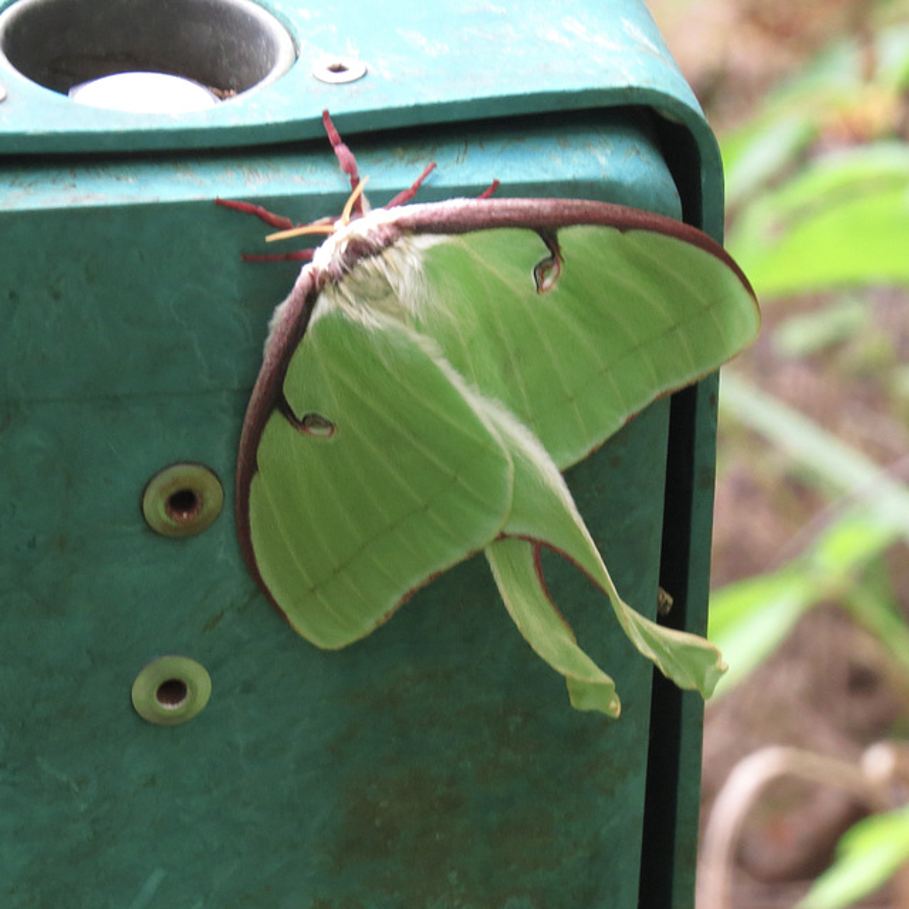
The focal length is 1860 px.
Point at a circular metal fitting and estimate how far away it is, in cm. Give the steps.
Pixel: (182, 500)
Edges: (145, 517), (220, 485)
Span in the image = √((220 - 145)² + (517 - 485)²) = 82 px
Real span ≈ 1.3 cm
Depth = focal length × real span / span in the image = 1860 × 1.3 / 82 = 29.5 cm
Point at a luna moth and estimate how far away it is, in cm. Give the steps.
Pixel: (470, 408)
Edges: (270, 595), (671, 220)
Span in the image = √((671 - 270)² + (595 - 220)²) = 549 px
Real span ≈ 8.3 cm
Depth = focal length × real span / span in the image = 1860 × 8.3 / 549 = 28.1 cm
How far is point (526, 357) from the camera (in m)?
0.282
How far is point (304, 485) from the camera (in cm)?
28.0
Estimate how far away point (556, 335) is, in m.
0.282
